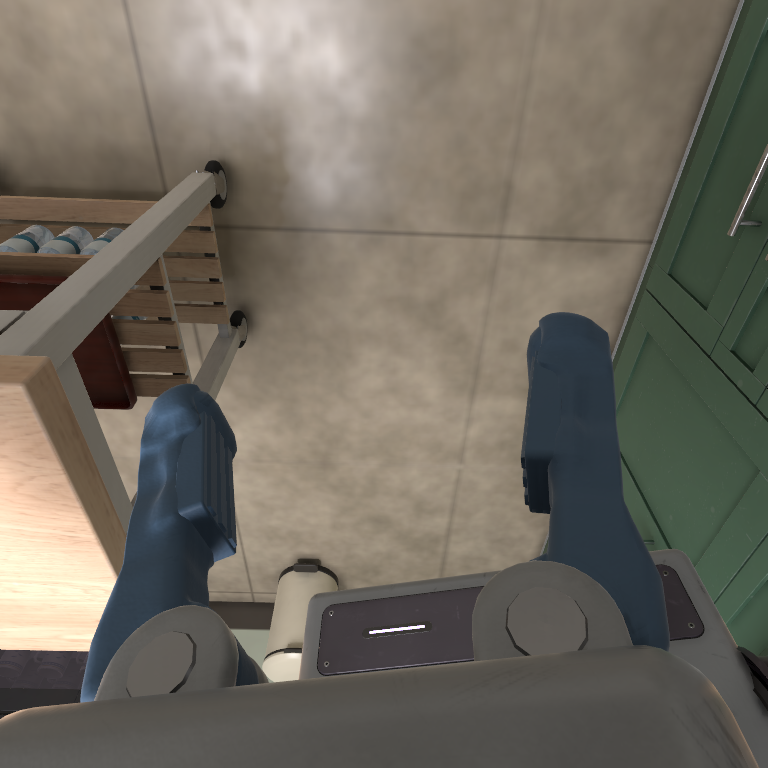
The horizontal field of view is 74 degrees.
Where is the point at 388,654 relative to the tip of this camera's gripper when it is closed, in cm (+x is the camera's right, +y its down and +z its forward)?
(0.6, 19.3, 23.9)

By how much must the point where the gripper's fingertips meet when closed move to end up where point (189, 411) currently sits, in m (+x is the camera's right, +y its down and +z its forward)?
(-0.040, 0.006, -0.011)

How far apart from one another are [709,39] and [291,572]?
2.043 meters

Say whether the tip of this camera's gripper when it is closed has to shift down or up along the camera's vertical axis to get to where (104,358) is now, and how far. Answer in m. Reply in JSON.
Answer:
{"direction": "up", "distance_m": 0.046}

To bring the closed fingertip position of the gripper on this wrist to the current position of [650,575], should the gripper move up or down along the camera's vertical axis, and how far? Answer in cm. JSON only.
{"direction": "down", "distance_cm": 2.4}

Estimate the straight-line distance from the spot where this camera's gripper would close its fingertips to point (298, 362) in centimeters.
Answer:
137.1

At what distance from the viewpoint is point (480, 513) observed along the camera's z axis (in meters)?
1.866

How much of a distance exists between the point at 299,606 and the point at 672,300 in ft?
5.280

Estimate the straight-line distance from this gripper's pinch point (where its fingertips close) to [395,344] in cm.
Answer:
131.4

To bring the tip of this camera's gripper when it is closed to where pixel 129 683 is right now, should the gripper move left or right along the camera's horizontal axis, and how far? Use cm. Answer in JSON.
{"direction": "left", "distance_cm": 3.0}

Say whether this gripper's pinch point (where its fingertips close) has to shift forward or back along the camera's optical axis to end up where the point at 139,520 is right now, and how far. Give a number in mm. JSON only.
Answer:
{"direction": "back", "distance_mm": 30}

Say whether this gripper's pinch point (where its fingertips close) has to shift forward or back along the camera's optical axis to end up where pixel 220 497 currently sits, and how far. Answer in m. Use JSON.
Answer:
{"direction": "back", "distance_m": 0.021}

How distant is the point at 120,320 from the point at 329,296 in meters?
0.576

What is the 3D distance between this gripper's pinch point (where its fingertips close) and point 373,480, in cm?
167.5

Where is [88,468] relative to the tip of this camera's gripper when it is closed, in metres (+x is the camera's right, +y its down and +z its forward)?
(-0.302, 0.087, 0.400)

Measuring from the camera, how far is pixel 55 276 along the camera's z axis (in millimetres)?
808

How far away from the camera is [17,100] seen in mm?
1074

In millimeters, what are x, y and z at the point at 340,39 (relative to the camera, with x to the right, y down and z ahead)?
(-86, -684, 1008)

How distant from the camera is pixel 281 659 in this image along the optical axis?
177.0 centimetres

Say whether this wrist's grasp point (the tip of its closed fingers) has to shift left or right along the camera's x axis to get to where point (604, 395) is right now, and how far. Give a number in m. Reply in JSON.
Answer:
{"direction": "right", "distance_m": 0.043}
